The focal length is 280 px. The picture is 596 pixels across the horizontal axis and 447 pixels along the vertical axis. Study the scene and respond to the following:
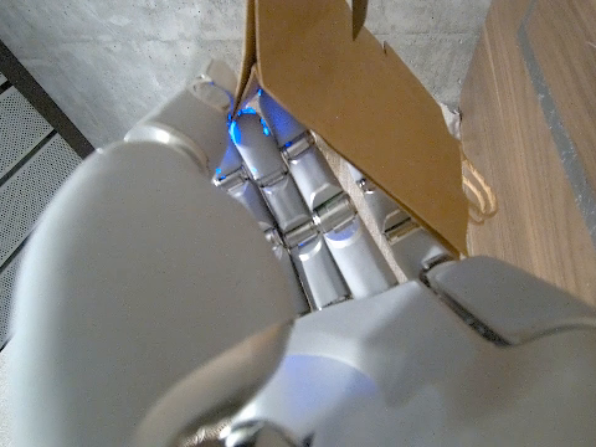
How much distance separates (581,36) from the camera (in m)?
0.288

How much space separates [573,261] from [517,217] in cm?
11.8

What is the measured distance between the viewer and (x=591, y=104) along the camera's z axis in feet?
0.862

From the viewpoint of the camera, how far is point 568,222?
27.1 cm

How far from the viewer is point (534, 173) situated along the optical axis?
0.338m

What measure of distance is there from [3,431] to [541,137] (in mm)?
876

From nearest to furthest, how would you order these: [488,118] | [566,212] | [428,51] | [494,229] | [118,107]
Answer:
[566,212], [494,229], [488,118], [428,51], [118,107]

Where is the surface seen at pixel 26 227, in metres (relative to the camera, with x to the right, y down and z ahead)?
(-1.104, 0.017, 1.129)

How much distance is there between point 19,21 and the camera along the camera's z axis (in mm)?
927

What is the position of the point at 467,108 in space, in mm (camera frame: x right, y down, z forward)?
(400, -249, 656)

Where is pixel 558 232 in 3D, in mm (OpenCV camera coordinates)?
(267, 9, 282)

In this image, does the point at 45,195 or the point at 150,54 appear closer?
the point at 150,54

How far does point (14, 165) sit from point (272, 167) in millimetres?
1464

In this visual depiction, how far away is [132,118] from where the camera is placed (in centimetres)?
113.4

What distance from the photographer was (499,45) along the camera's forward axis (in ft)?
1.660

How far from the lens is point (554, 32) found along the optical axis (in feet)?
1.113

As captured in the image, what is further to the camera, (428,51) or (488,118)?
(428,51)

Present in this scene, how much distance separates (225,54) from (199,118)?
0.876 metres

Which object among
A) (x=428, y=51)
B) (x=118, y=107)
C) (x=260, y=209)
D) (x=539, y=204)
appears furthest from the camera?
(x=118, y=107)

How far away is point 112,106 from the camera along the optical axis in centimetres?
110.9

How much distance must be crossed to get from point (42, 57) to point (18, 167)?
0.395 meters

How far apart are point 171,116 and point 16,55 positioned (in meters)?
1.488

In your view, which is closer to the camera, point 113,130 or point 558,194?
point 558,194
